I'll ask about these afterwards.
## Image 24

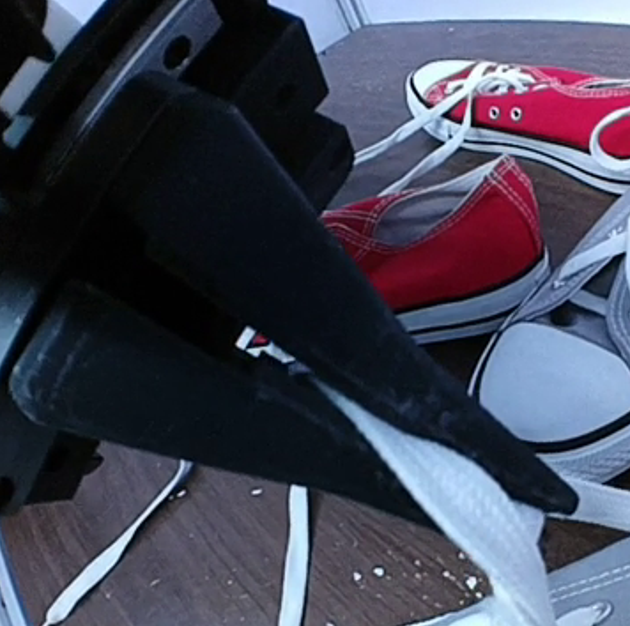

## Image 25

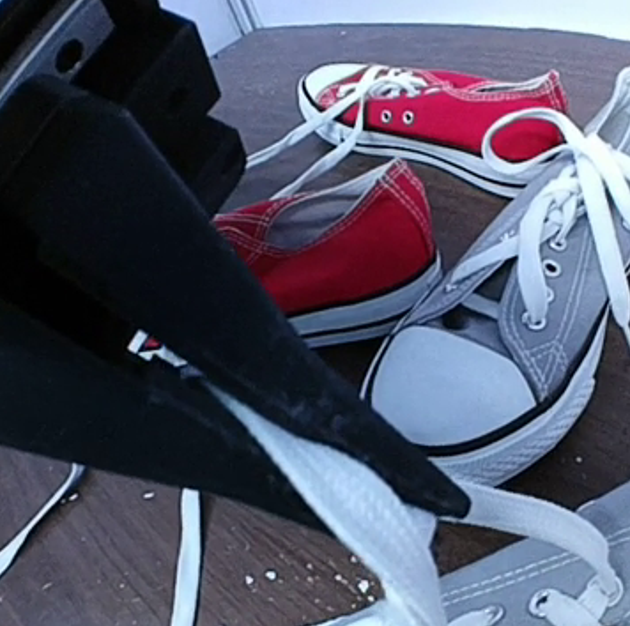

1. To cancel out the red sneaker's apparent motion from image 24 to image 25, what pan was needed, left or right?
left
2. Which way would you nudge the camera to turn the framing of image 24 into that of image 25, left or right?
right
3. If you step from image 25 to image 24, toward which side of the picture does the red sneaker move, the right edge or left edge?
right edge
